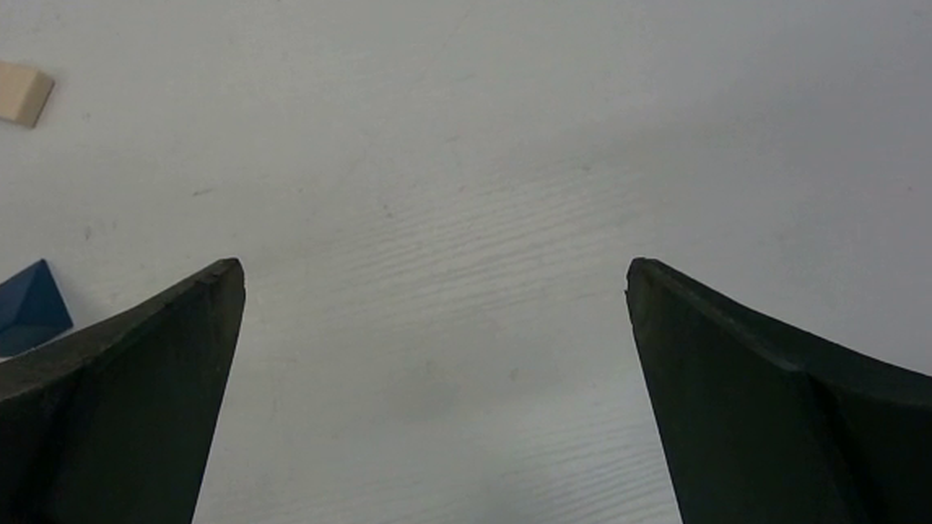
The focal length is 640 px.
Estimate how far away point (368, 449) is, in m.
0.284
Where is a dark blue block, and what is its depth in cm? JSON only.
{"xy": [25, 313], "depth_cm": 28.9}
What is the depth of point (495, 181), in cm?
30.9
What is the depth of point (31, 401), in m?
0.073
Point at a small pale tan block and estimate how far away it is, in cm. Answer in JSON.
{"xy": [13, 91], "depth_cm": 33.3}
